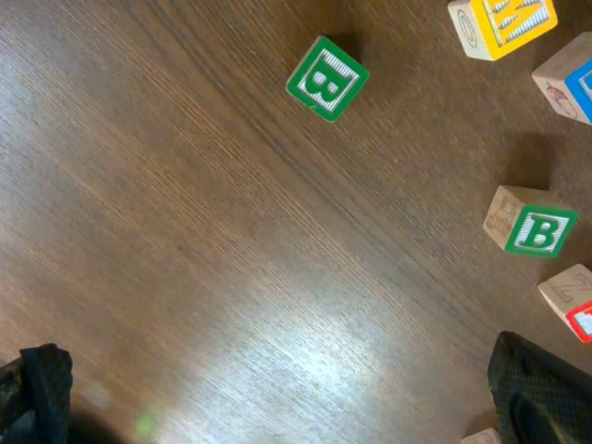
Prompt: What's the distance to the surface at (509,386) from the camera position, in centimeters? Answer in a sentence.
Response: The scene depth at the surface at (509,386) is 8.5 cm.

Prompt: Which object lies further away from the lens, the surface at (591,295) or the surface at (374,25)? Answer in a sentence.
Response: Of the surface at (591,295) and the surface at (374,25), the one with the larger depth is the surface at (591,295).

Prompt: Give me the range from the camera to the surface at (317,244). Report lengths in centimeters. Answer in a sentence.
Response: From the lens, the surface at (317,244) is about 26.8 cm away.

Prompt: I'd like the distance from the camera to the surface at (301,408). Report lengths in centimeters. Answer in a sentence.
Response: The surface at (301,408) is at a depth of 33.7 cm.

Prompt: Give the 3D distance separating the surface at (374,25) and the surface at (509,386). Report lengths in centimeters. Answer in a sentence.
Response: The real-world distance between the surface at (374,25) and the surface at (509,386) is approximately 18.5 cm.

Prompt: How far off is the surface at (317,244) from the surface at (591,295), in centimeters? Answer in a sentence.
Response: distance from the surface at (591,295) to the surface at (317,244) is roughly 16.6 cm

